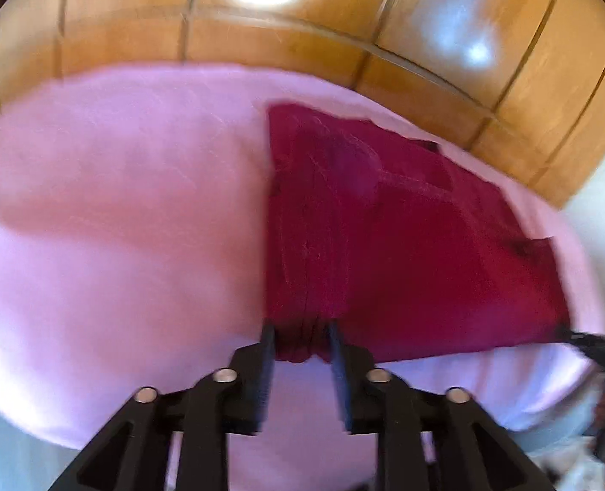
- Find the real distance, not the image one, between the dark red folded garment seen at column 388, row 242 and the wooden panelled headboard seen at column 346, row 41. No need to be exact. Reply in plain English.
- Roughly 48 cm.
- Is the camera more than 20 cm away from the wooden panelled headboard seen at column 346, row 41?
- yes
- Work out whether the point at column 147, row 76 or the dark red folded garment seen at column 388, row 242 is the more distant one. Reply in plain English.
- The point at column 147, row 76 sits farther back.
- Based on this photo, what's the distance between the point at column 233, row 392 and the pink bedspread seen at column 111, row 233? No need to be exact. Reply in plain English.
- My estimate is 16 cm.
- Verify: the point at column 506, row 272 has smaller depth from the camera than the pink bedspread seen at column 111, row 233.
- no
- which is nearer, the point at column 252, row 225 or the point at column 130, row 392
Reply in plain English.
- The point at column 130, row 392.
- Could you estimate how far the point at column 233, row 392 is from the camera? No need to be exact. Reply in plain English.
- 7 cm.
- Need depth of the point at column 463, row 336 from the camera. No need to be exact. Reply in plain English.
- I'd say 16 cm.
